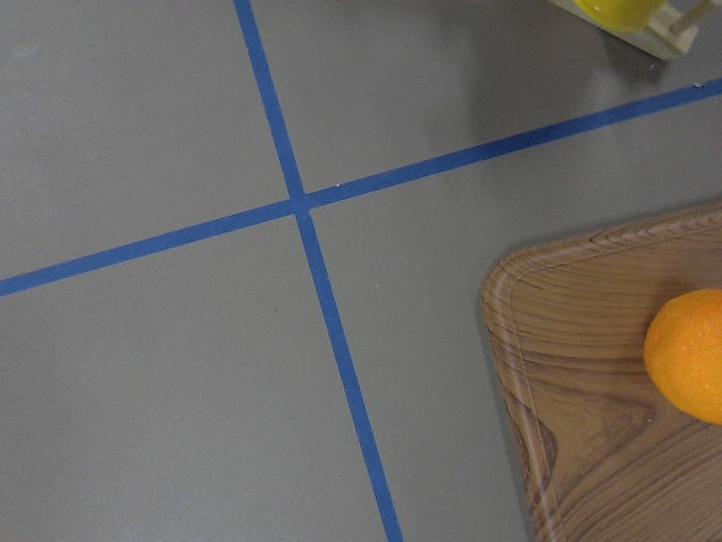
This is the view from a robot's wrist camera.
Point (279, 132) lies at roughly 33.1 centimetres from the camera.
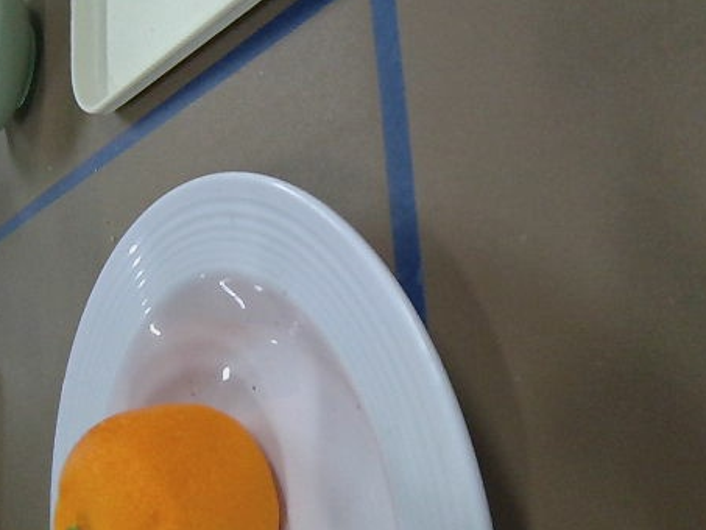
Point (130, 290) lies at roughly 26.4 centimetres from the camera.
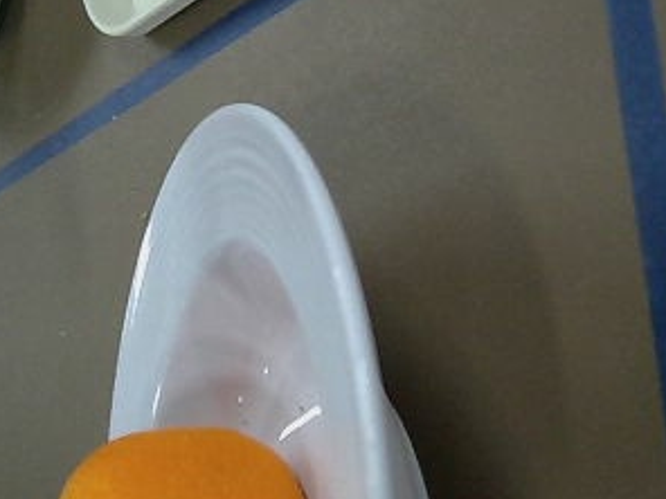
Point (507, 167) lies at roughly 23.5 centimetres from the camera.
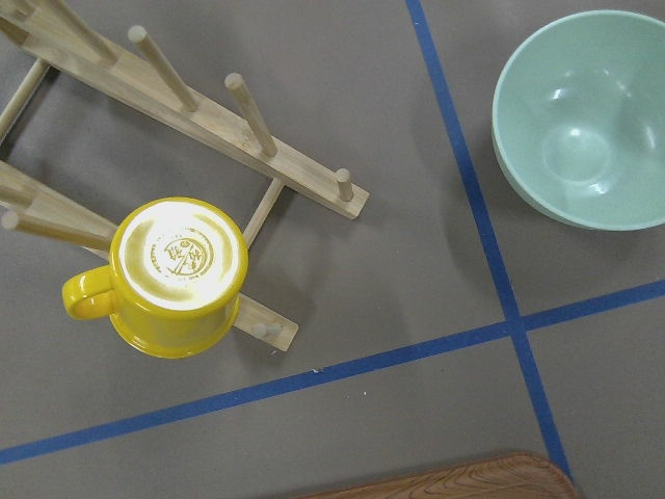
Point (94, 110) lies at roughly 36.5 centimetres from the camera.
